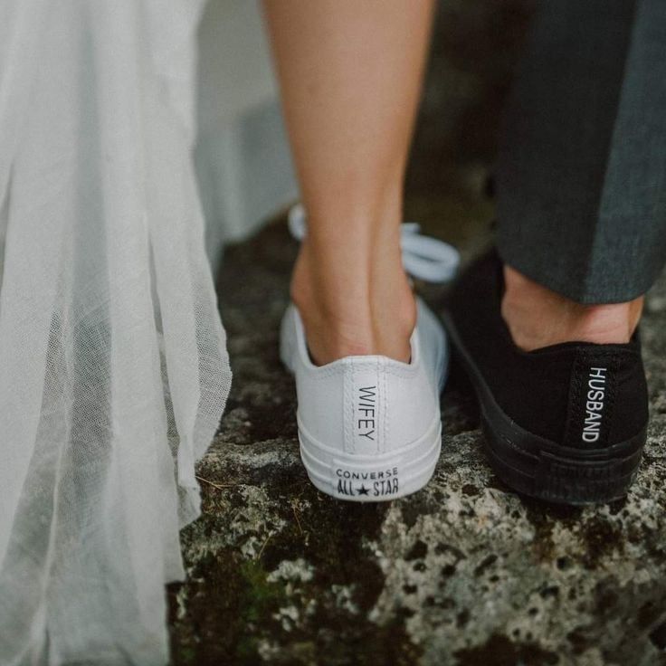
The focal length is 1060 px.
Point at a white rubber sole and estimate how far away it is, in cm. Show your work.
Position in the image: (371, 468)
Edges: (306, 470), (436, 464)
Span in pixels = sqrt((436 - 306)**2 + (470 - 464)**2) = 130 px
Physical span ~ 6.5 cm
Distance from the camera = focal length * physical span / span in pixels = 1060 * 6.5 / 130 = 53.0 cm
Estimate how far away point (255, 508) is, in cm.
56.1
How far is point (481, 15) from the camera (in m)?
0.921
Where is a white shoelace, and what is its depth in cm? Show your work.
Position in the image: (412, 245)
Edges: (289, 216), (459, 263)
Span in pixels = sqrt((459 - 289)**2 + (263 - 216)**2) = 176 px
Physical span ~ 11.8 cm
Distance from the camera = focal length * physical span / span in pixels = 1060 * 11.8 / 176 = 71.1 cm
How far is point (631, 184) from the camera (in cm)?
52.9
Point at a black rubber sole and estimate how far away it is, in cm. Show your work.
Position in the image: (547, 455)
Edges: (442, 318), (620, 497)
Span in pixels = sqrt((620 - 442)**2 + (497 - 318)**2) = 252 px
Physical span ~ 12.6 cm
Distance from the camera = focal length * physical span / span in pixels = 1060 * 12.6 / 252 = 53.0 cm
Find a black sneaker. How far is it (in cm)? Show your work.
Position in the image: (548, 399)
Edges: (452, 287), (626, 491)
Span in pixels = sqrt((626 - 452)**2 + (491 - 287)**2) = 268 px
Physical span ~ 13.5 cm
Distance from the camera = focal length * physical span / span in pixels = 1060 * 13.5 / 268 = 53.4 cm
